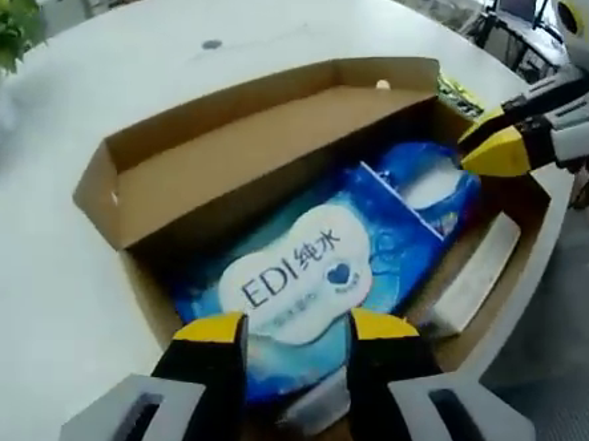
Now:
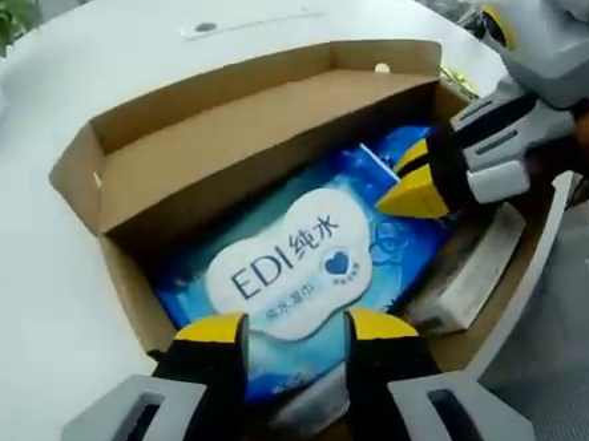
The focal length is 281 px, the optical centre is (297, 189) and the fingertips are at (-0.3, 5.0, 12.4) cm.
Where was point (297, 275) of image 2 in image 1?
[301, 285]
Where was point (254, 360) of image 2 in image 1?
[260, 363]
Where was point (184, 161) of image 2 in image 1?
[197, 180]
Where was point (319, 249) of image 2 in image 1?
[322, 261]
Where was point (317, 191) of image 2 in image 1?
[320, 207]
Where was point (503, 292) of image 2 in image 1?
[496, 299]
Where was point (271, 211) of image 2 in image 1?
[278, 226]
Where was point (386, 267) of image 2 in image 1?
[385, 277]
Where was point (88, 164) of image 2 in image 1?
[106, 182]
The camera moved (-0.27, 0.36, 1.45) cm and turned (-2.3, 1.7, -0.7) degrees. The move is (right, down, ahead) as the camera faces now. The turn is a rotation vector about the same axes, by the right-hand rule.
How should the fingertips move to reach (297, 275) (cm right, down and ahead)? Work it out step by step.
In image 1: (301, 285)
Lens distortion: small
Without the rotation = (301, 285) rotated by (2.3, -1.7, 0.7) degrees = (292, 273)
Shift in x = 292 − 297 = -5 px, too small to triangulate
Estimated depth ≈ 16.3 cm
Right of the camera = (x − centre x) × depth ÷ focal length = (297 − 297) × 16.3 ÷ 281 = 0.0 cm
Down from the camera = (y − centre y) × depth ÷ focal length = (275 − 189) × 16.3 ÷ 281 = 5.0 cm
From the fingertips = (right, down, depth) − fingertips = (0.0, 5.0, 16.3) − (-0.3, 5.0, 12.4) = (0.3, 0.0, 3.9) cm
Is that point where the fingertips would close? no
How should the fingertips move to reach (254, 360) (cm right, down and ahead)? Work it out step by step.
In image 1: (260, 363)
Lens distortion: too large to triangulate
Estimated depth ≈ 14.2 cm
Right of the camera ≈ -2.5 cm
Down from the camera ≈ 10.0 cm
From the fingertips = (right, down, depth) − fingertips = (-2.5, 10.0, 14.2) − (-0.3, 5.0, 12.4) = (-2.2, 5.0, 1.8) cm
Is that point where the fingertips would close? no
